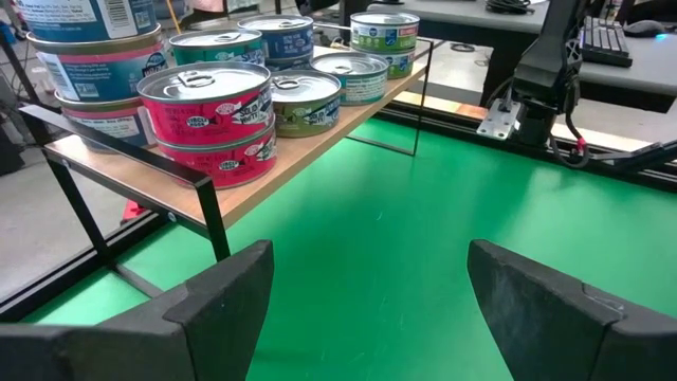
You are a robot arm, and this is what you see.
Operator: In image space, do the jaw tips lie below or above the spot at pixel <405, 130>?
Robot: below
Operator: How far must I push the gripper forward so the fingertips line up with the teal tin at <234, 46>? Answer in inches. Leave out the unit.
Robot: 8.9
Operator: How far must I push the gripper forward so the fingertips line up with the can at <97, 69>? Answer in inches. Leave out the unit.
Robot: 6.0
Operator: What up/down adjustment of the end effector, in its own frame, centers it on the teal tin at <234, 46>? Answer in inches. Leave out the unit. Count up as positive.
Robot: 2.9
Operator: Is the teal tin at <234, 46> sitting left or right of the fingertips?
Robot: left
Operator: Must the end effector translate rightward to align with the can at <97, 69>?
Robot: no
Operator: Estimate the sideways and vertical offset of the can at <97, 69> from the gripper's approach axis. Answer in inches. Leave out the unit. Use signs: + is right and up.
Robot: -7.0, 2.2
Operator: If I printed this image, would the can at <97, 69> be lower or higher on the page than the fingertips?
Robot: higher
